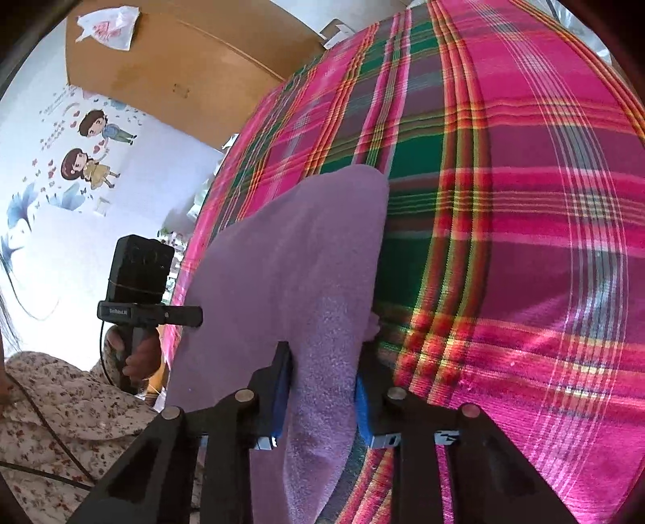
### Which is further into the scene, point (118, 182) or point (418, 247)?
point (118, 182)

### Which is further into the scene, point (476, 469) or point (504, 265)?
point (504, 265)

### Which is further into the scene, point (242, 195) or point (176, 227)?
point (176, 227)

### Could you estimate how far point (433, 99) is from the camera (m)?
0.132 m

